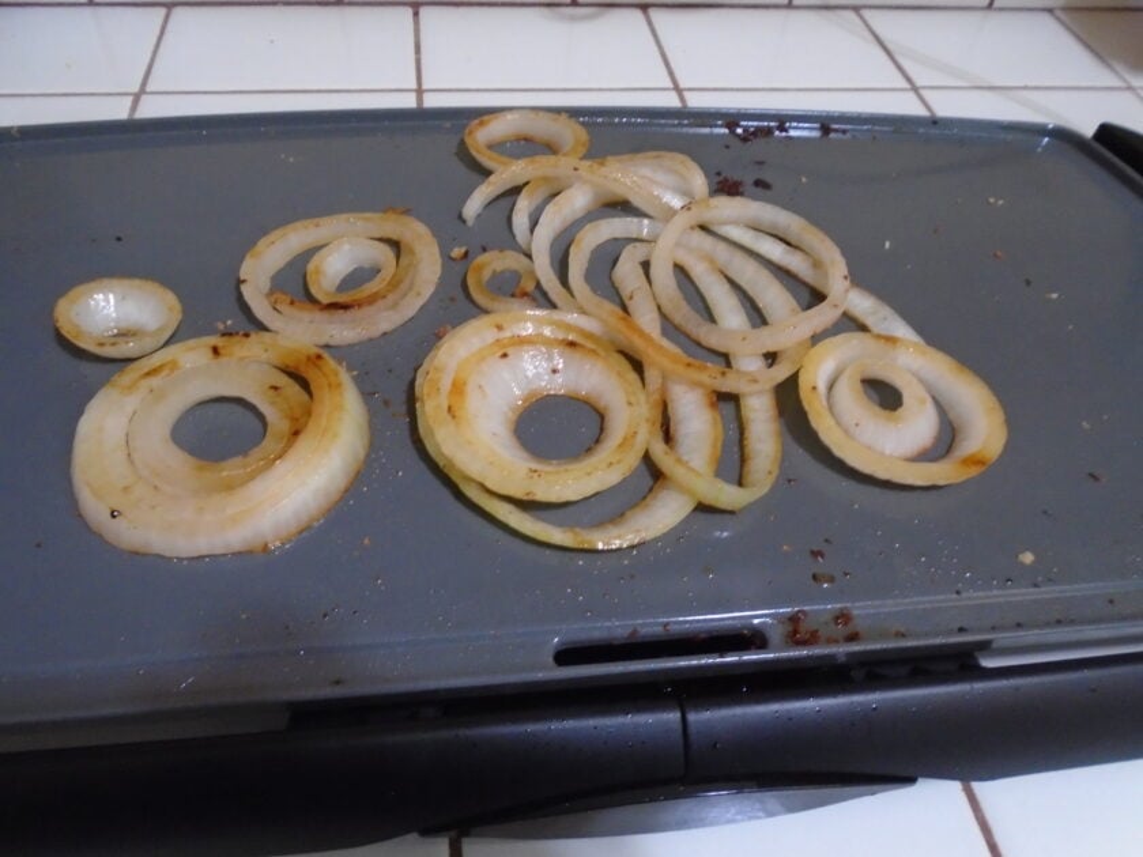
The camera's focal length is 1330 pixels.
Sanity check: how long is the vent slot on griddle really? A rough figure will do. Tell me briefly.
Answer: I make the vent slot on griddle about 6 cm.
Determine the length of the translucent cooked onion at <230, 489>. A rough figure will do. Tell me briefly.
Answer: Roughly 8 cm.
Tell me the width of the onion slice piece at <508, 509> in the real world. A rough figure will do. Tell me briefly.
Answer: I'd estimate 9 cm.
